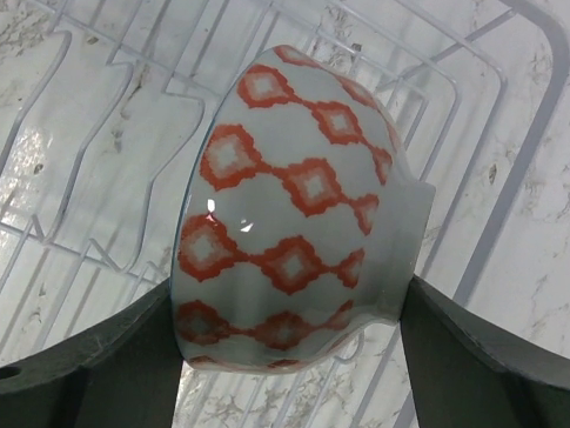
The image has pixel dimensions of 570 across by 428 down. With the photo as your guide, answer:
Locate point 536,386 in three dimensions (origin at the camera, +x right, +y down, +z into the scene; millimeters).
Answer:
(34, 23, 60)

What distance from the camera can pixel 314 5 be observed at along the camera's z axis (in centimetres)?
28.4

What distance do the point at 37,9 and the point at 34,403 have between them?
0.841ft

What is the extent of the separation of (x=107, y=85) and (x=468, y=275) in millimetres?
262

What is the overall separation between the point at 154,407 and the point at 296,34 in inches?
9.37

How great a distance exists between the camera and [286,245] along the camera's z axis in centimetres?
11.5

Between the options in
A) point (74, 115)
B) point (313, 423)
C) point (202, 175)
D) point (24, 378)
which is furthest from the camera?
point (313, 423)

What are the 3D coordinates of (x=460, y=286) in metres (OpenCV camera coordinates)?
(0.122, 0.051, 0.316)

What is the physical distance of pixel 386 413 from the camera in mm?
316

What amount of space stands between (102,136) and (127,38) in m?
0.058

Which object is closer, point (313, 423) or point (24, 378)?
point (24, 378)

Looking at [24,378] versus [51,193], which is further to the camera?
[51,193]

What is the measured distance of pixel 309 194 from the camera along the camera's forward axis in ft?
0.383

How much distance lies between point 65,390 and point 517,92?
13.32 inches

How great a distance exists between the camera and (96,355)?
8.5cm

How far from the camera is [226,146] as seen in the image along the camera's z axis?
11.7 cm

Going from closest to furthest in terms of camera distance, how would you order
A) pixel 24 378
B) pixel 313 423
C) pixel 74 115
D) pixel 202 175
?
pixel 24 378 < pixel 202 175 < pixel 74 115 < pixel 313 423

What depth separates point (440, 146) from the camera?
0.307m

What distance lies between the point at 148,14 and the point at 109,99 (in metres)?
0.053

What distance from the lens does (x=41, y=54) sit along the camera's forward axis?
25.5 centimetres

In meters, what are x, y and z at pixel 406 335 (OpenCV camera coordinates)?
(0.035, 0.036, 0.132)

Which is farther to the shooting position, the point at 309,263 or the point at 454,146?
the point at 454,146

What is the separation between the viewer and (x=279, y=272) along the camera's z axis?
0.116 metres
